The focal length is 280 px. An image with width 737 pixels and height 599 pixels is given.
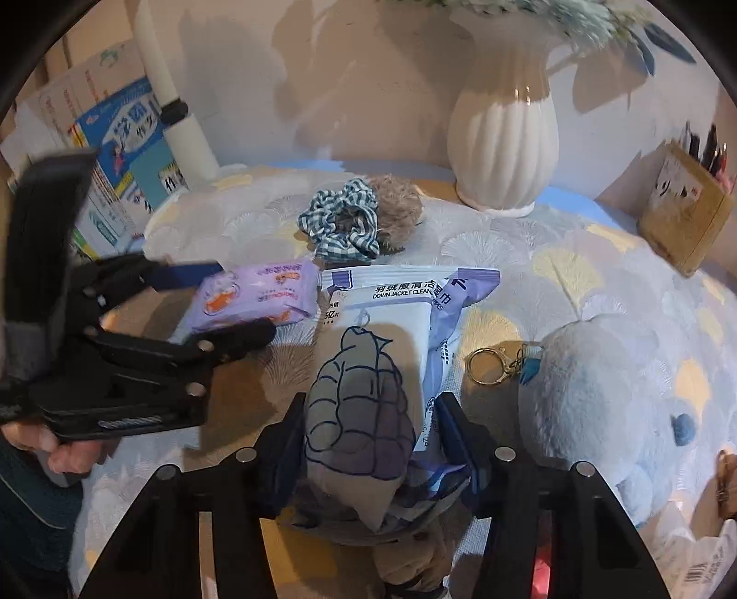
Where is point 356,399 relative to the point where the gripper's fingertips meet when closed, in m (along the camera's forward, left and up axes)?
(-0.041, 0.006, 0.013)

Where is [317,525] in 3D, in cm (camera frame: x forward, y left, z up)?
(7.9, 1.8, -6.8)

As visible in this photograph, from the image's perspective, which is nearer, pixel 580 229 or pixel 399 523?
pixel 399 523

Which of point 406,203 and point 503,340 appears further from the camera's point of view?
point 406,203

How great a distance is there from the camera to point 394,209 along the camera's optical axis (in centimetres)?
15.8

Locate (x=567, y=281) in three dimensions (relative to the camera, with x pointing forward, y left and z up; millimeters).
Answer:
(153, -129, 29)

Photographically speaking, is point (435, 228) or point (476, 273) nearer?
point (476, 273)

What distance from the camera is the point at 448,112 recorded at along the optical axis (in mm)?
211

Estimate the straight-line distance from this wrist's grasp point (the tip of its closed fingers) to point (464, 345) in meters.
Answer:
0.056

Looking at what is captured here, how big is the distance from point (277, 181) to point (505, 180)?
0.699 ft

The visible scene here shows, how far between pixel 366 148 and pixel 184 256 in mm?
220

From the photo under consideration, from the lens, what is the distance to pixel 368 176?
0.254 meters

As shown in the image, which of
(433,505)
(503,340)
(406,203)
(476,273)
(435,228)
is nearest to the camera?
(433,505)

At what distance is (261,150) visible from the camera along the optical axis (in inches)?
11.72

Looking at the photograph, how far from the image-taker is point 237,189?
0.799 feet

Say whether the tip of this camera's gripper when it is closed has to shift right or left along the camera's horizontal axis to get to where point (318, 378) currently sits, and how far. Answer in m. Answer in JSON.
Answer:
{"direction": "left", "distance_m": 0.020}

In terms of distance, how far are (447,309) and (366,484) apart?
7.0cm

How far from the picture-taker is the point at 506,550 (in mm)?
40

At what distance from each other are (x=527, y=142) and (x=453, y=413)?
0.571 ft

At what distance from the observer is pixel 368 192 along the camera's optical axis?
15.6 cm

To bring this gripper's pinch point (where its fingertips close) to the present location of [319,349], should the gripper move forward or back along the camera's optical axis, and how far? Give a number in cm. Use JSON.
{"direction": "back", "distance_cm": 2.4}

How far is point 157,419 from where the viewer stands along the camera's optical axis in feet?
0.270

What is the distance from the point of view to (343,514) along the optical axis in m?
0.077

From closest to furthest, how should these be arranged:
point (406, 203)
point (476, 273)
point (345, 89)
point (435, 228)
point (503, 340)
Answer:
point (476, 273), point (503, 340), point (406, 203), point (435, 228), point (345, 89)

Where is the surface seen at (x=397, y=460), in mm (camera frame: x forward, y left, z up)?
(76, -8, -39)

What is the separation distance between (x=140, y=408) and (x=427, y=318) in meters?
0.111

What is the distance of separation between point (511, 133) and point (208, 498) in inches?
9.22
